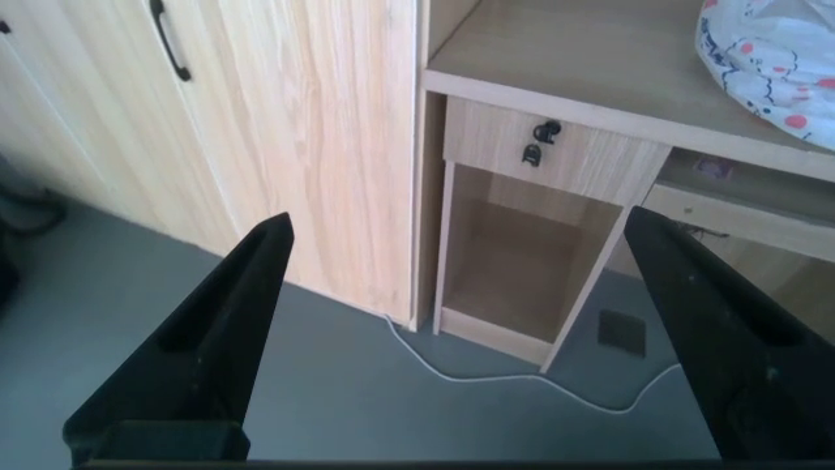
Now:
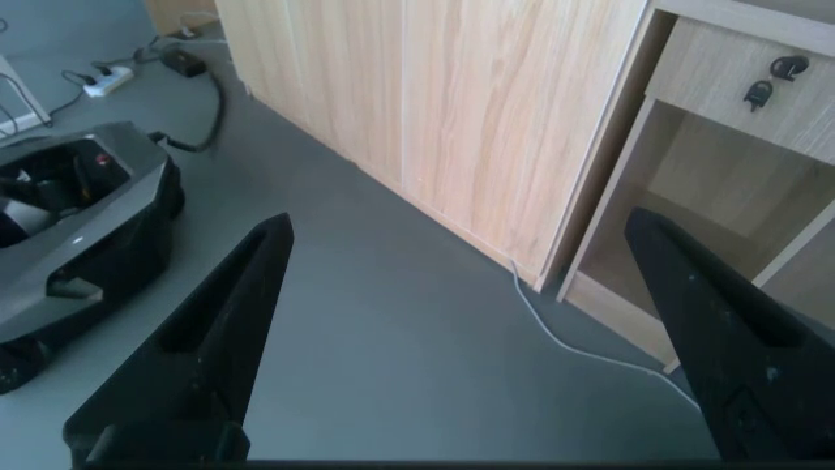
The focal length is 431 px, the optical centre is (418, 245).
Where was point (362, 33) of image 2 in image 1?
[148, 125]
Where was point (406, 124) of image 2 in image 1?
[232, 207]
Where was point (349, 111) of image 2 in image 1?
[167, 200]
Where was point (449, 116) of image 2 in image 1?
[272, 196]
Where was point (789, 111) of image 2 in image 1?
[561, 164]
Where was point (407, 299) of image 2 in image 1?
[287, 384]
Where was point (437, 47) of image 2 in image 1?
[234, 134]
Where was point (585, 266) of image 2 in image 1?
[448, 301]
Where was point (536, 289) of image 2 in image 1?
[412, 329]
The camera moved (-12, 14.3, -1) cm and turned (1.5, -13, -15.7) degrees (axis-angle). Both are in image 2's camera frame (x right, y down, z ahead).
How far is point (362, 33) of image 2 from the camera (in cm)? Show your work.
Same point in image 1: (148, 125)
Lens distortion: small
With the camera's turn undone = (148, 125) rotated by (-1.5, 13, 15.7) degrees = (305, 99)
Shift in y = 99 - 33 = 66 px
Pixels from centre = 99 - 245 = -146 px
Depth = (focal length · move down - pixels from centre · move ahead) / shift = (431 · 14.3 - (-146) · (-1)) / 66 = (6163.3 - 146) / 66 = 6017.3 / 66 = 91.2 cm
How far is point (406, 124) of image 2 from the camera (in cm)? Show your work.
Same point in image 1: (232, 207)
Lens distortion: small
With the camera's turn undone = (232, 207) rotated by (-1.5, 13, 15.7) degrees = (353, 187)
Shift in y = 187 - 124 = 63 px
Pixels from centre = 187 - 245 = -58 px
Depth = (focal length · move down - pixels from centre · move ahead) / shift = (431 · 14.3 - (-58) · (-1)) / 63 = (6163.3 - 58) / 63 = 6105.3 / 63 = 96.9 cm
